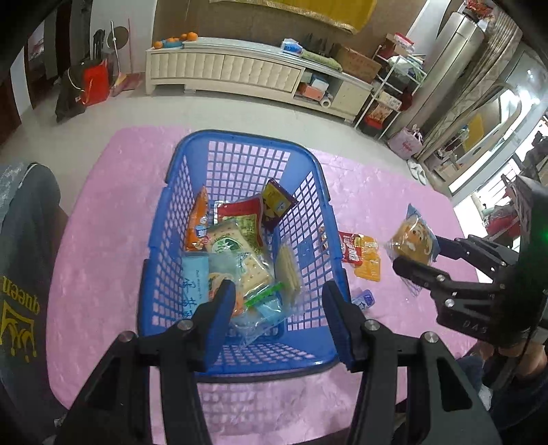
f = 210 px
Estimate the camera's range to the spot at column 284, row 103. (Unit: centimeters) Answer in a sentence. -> Measured from the camera, the spot at column 284, row 103 is 141.5 cm away.
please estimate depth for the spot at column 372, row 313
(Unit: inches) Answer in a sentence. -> The camera is separated from the spot at column 372, row 313 by 12.2 in.
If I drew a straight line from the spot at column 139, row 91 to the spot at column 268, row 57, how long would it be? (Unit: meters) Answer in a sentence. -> The segment joining the spot at column 139, row 91 and the spot at column 268, row 57 has a length of 1.008 m.
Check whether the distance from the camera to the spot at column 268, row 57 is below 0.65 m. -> Nope
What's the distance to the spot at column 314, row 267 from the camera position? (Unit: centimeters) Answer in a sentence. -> The spot at column 314, row 267 lies at roughly 22.5 cm from the camera.
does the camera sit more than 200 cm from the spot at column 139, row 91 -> Nope
